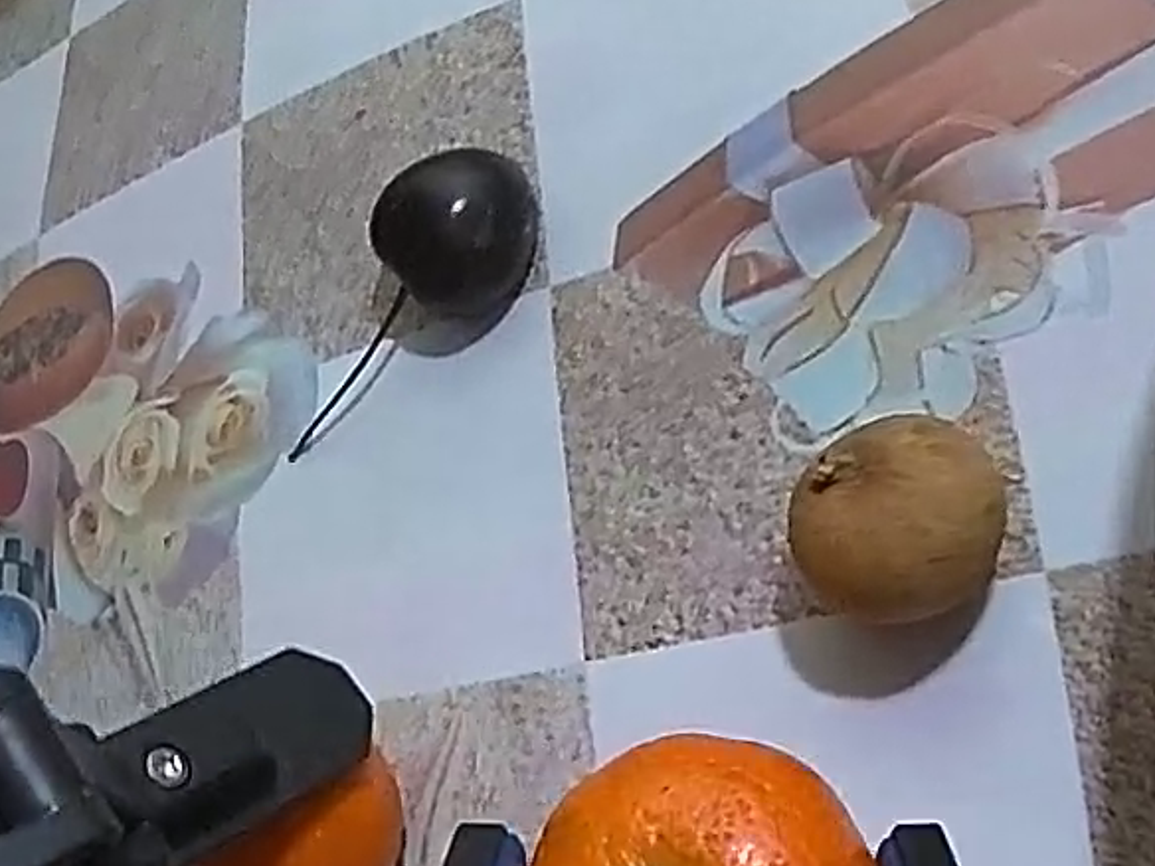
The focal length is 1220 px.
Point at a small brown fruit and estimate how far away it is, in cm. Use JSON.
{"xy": [894, 515], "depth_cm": 13.9}
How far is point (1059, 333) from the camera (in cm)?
15.9
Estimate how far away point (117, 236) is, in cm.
24.0
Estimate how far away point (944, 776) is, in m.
0.153
